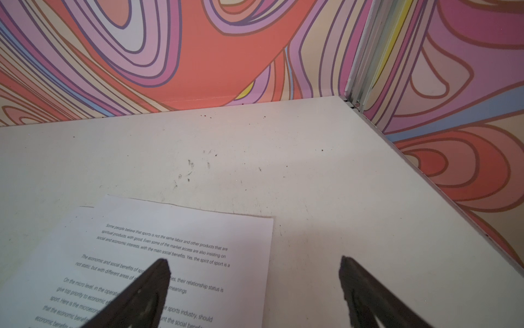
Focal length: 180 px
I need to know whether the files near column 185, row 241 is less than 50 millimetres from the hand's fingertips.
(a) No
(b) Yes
(a) No
